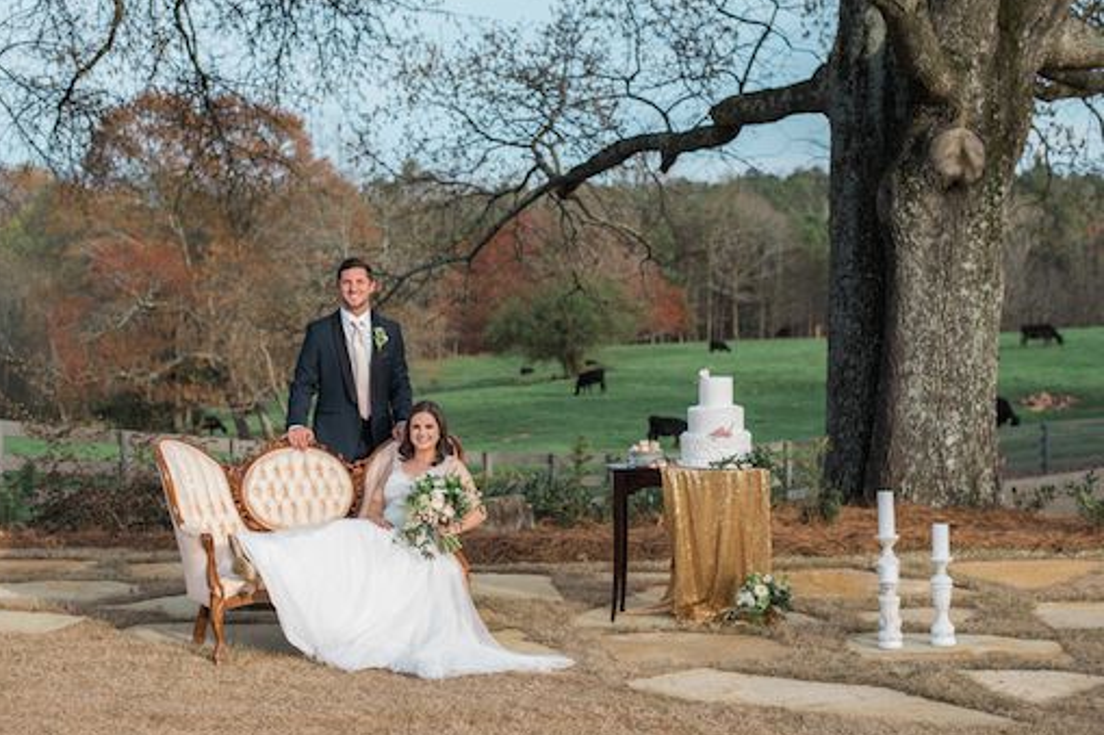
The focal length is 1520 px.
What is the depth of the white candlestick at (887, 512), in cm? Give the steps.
Edges: (886, 490), (887, 535)
Actual size ≈ 23.8 cm
Apparent size = √((887 - 886)² + (535 - 490)²) = 45 px
Distance = focal length · actual size / apparent size = 1520 · 23.8 / 45 = 803.9 cm
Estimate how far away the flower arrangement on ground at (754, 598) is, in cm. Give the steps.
Edges: (728, 609), (791, 609)
Actual size ≈ 35.0 cm
Apparent size = 791 - 728 = 63 px
Distance = focal length · actual size / apparent size = 1520 · 35.0 / 63 = 844.4 cm
